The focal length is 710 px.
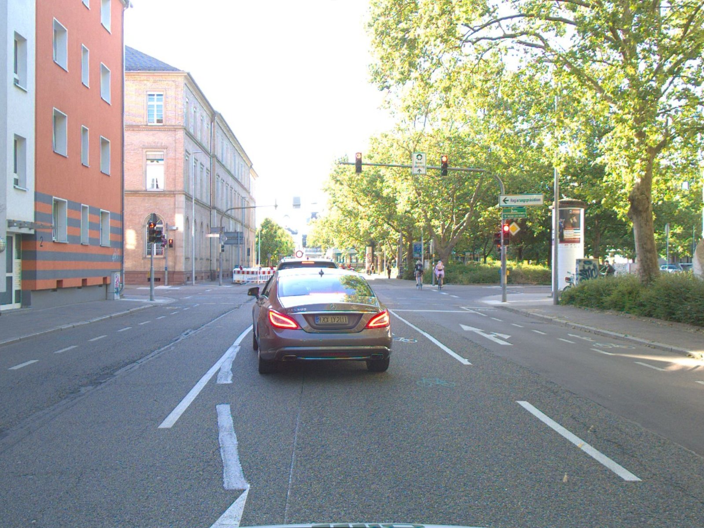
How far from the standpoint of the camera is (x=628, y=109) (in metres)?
18.5

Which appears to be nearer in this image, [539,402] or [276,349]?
[539,402]

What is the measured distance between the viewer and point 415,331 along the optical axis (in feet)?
53.6

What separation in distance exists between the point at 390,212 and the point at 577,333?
2091 inches

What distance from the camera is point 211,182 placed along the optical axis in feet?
195

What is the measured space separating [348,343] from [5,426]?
4.06 m

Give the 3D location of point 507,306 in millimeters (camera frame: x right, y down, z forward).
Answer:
(5685, 1467, 26299)

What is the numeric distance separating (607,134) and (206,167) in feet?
136

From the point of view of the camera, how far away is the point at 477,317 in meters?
21.9

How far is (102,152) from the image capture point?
93.7 feet

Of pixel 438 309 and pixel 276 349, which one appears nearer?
pixel 276 349

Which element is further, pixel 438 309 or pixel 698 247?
pixel 438 309

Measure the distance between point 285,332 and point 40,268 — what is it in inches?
589

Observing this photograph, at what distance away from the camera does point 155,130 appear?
47208 millimetres

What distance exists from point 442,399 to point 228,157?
208ft

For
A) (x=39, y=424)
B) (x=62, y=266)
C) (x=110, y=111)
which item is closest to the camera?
(x=39, y=424)

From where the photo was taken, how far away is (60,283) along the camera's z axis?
23.4 m

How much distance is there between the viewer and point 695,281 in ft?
56.2

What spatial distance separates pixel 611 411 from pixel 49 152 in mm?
19382

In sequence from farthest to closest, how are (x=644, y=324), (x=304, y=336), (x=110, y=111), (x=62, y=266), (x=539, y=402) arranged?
(x=110, y=111) → (x=62, y=266) → (x=644, y=324) → (x=304, y=336) → (x=539, y=402)

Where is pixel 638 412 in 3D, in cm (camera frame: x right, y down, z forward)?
(308, 152, 775)

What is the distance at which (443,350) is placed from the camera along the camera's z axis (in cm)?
1289

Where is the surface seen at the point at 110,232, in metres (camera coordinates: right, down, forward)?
(-9.84, -1.23, 28.68)
